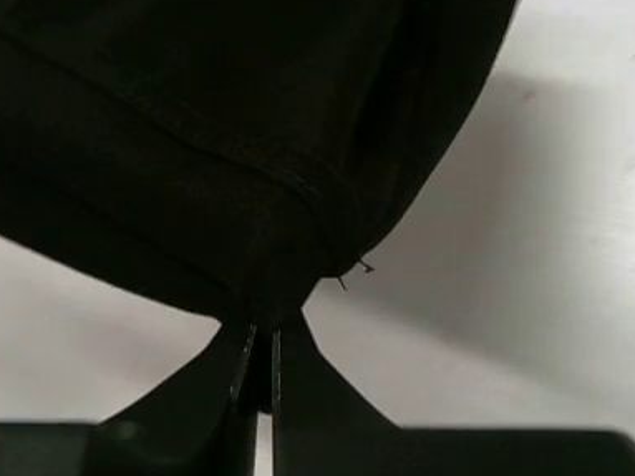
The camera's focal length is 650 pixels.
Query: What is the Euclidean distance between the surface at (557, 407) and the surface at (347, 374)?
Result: 14.5 centimeters
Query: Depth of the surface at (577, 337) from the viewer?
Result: 41.8 centimeters
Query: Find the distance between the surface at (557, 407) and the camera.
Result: 41.4 centimeters
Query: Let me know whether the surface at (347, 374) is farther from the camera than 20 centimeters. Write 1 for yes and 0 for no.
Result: 1
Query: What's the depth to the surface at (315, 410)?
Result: 8.5 centimeters
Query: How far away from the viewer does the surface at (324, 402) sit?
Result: 8.8 centimeters
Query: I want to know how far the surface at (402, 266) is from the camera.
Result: 47.7 centimeters
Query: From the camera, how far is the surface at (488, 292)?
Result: 44.8 centimeters
